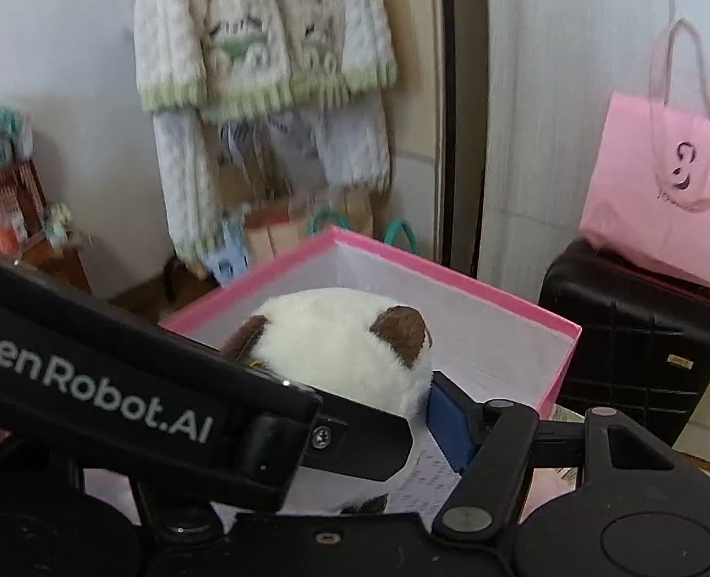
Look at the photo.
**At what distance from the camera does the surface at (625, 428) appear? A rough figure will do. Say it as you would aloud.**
Eighty-two millimetres

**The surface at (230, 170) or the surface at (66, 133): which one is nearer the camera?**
The surface at (66, 133)

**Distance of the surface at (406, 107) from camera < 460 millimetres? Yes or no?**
No

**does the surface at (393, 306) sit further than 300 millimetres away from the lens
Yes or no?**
No

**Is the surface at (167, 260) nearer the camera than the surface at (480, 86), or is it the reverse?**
The surface at (480, 86)

